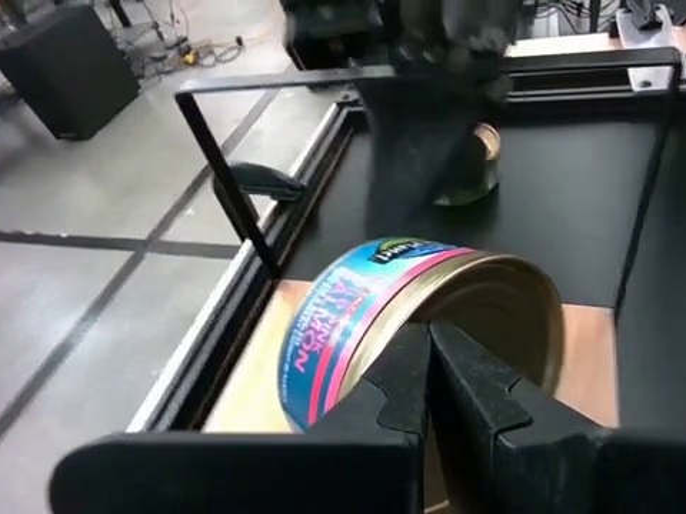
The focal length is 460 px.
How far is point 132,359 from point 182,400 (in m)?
1.38

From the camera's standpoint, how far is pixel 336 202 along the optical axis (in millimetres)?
423

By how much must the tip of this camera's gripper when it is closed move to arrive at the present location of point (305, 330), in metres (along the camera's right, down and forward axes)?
(-0.031, 0.000, 0.022)

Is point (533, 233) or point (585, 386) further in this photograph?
point (533, 233)

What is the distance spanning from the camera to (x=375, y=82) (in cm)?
19.6

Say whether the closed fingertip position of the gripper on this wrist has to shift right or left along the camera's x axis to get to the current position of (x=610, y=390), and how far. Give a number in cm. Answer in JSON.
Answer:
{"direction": "right", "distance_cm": 10.1}

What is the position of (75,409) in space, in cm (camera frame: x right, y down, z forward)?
(-79.5, 45.5, 145.2)

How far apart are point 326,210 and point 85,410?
1.36 metres

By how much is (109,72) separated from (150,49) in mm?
844

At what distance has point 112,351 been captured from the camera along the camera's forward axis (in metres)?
1.58

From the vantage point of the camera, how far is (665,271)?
279 mm

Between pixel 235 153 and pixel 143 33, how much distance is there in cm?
209.4

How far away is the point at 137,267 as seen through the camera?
6.147ft

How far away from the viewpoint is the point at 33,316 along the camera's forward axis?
5.994ft

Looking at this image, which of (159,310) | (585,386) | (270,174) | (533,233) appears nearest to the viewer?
(585,386)

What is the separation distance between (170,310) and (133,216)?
2.349 ft

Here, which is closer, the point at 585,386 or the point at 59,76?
the point at 585,386

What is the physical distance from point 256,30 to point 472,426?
400.9 centimetres

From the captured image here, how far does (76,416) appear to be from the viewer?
1.43m

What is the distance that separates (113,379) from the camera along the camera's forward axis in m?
1.49

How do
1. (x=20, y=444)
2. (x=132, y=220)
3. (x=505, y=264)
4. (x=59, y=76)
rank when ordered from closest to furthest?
(x=505, y=264), (x=20, y=444), (x=132, y=220), (x=59, y=76)

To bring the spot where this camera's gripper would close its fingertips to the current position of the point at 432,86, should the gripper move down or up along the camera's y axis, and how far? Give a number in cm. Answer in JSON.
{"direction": "up", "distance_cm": 8.9}

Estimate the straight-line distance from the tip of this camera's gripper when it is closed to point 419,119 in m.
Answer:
0.12

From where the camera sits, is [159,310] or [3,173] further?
[3,173]

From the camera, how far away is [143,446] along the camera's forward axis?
35mm

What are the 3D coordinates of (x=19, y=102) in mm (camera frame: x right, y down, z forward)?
(-2055, -991, 3163)

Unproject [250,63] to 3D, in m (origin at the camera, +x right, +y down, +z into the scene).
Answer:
(-0.608, -1.299, 3.183)
